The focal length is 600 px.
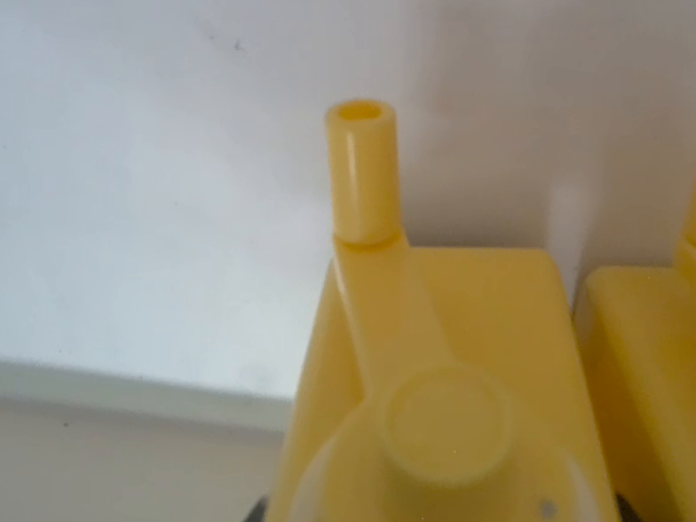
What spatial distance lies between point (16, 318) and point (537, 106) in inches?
5.30

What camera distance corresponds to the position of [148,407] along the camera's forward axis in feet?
0.58

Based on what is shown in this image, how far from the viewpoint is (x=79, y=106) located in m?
0.13

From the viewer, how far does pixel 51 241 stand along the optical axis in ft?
0.49

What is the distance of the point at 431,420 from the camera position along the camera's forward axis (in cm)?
6.4

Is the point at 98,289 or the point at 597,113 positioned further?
the point at 98,289

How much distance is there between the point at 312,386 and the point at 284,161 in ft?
0.17

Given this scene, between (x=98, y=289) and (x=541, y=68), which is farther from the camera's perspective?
(x=98, y=289)

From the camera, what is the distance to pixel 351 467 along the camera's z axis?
0.07 meters

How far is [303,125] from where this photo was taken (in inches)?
4.91

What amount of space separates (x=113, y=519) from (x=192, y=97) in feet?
0.33

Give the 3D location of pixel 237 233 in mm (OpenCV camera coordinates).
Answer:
(-24, -7, 142)

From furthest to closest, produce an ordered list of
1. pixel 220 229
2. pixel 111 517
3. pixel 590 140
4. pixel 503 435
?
pixel 111 517 > pixel 220 229 > pixel 590 140 > pixel 503 435

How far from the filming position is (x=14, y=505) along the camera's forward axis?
0.17m

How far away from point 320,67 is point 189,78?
2.7 centimetres

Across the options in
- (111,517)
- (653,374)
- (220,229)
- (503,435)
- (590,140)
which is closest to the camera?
(503,435)

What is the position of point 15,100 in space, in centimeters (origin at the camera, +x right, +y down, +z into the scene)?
(-6.7, -3.2, 13.2)

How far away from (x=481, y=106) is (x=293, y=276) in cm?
5.9

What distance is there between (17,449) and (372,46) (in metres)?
0.14

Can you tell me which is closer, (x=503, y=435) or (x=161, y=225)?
(x=503, y=435)

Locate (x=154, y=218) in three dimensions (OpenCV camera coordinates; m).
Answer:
(-0.042, -0.010, 0.143)

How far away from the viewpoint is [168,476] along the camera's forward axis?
17.3 centimetres

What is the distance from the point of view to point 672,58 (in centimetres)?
10.5
